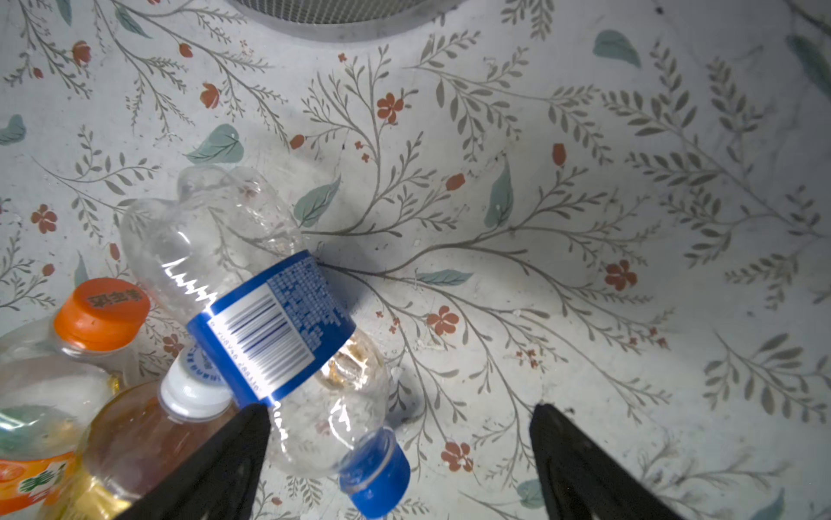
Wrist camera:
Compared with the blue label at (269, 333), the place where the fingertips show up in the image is lower.
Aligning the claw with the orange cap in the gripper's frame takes 14 cm left and 0 cm up.
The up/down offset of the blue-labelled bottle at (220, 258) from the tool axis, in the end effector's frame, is 4 cm up.
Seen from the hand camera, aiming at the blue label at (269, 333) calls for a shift up.
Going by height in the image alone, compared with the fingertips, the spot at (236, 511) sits lower.
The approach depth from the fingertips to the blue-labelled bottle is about 4 cm.
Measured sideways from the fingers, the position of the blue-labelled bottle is 7 cm left.
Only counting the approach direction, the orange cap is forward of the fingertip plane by 4 cm.
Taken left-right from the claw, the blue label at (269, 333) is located 5 cm left.
